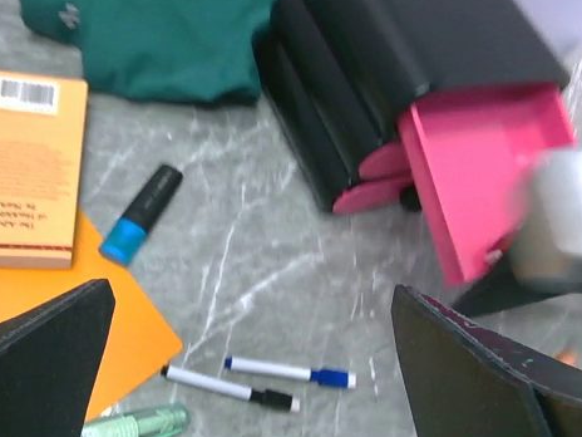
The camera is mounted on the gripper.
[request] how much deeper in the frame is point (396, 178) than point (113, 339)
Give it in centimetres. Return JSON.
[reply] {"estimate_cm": 10.1}
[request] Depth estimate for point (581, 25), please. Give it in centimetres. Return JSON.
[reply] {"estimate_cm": 77.3}
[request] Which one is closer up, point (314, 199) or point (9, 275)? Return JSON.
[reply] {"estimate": "point (9, 275)"}
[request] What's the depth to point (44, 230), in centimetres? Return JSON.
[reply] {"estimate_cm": 36.9}
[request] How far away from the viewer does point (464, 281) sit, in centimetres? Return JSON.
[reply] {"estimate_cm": 34.8}
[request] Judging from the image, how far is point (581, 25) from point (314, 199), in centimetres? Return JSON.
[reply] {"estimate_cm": 57.1}
